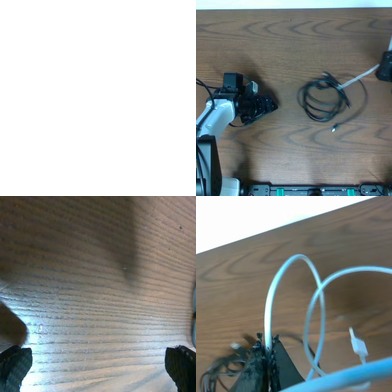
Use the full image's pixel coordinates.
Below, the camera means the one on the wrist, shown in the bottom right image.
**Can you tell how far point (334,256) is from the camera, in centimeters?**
Approx. 46.3 centimeters.

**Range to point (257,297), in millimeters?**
Approx. 448 millimeters.

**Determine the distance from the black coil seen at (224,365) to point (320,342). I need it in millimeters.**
Approx. 223 millimeters.

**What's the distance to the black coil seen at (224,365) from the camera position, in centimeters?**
Approx. 38.7 centimeters.

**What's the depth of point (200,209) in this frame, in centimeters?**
Approx. 43.4 centimeters.

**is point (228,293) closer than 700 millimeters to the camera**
Yes.

